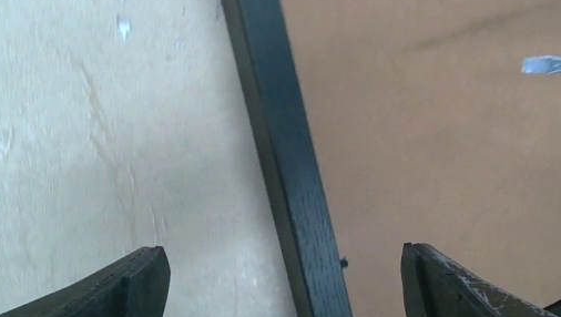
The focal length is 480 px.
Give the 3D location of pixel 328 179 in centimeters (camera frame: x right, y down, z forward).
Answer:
(2.2, 0.9, 21.3)

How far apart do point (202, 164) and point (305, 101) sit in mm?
54

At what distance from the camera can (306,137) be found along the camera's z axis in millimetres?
206

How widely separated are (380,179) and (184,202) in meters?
0.09

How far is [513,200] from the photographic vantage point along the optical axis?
25.0 cm

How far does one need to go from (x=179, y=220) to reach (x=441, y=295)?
13.2 centimetres

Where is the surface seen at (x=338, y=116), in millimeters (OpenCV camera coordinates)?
(26, -19, 215)

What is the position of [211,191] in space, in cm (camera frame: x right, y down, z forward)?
(-3.1, 1.5, 21.7)

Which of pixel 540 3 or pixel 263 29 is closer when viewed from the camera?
pixel 263 29

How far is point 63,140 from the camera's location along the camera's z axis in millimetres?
197

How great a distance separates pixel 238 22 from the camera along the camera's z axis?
19.9 centimetres

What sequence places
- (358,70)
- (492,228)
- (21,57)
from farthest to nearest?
(492,228) → (358,70) → (21,57)

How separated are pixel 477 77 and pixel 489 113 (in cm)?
2.0

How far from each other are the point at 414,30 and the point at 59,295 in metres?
0.19

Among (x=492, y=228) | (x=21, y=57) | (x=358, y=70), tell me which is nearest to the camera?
(x=21, y=57)

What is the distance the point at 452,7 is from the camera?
233mm

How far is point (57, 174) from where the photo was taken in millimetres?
197

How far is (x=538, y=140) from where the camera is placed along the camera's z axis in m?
0.25

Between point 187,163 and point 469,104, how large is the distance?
0.14m

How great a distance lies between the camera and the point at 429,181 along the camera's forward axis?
23.2 cm

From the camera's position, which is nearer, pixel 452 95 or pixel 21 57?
pixel 21 57

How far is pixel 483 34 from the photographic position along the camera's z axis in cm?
24.0

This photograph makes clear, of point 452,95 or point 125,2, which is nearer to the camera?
point 125,2
